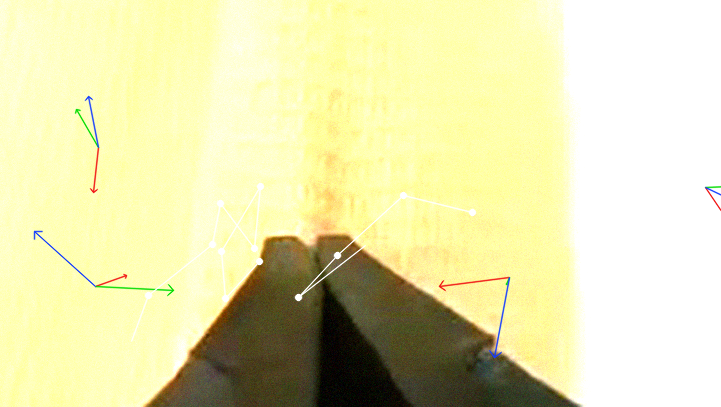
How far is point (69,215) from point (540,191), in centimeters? 8.7
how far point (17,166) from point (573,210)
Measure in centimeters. 10.6
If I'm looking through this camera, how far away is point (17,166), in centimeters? 17.0
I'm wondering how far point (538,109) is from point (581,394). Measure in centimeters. 4.8
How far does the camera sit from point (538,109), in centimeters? 16.0
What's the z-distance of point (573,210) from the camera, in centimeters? 15.8
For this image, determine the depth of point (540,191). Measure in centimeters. 15.4
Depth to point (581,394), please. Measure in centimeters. 14.7
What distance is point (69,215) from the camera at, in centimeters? 16.6
